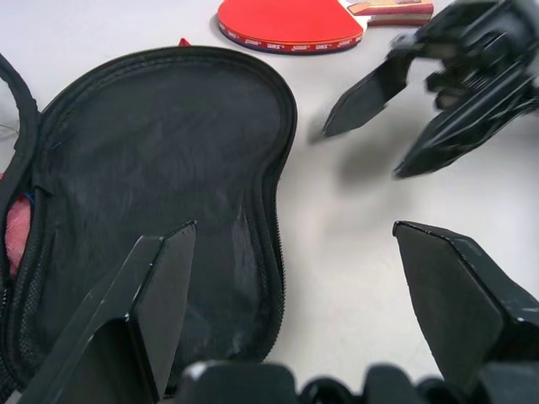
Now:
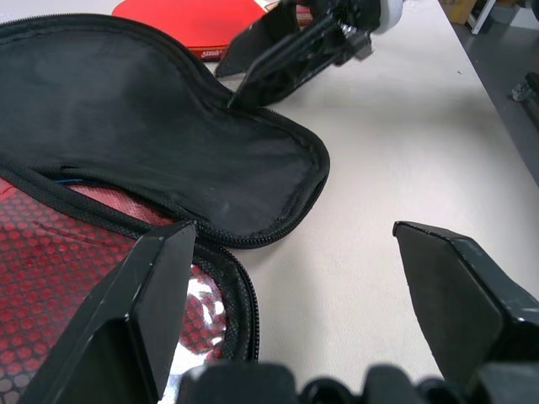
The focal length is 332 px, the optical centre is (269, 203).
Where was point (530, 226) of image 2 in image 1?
out of view
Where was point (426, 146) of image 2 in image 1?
[488, 151]
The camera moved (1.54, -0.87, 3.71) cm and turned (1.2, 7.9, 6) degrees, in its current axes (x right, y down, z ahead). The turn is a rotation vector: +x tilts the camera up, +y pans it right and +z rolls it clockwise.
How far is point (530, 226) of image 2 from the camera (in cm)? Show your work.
Same point in image 1: out of view, so can't triangulate
Depth by eye ≈ 19.1 cm
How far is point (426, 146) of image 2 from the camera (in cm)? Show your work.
Same point in image 1: (488, 151)
Lens distortion: small
Corrected for the turn = (488, 151) rotated by (-1.2, -7.9, -6) degrees = (421, 143)
Parallax in x = 421 - 426 = -5 px, too small to triangulate
Depth by eye ≈ 23.6 cm
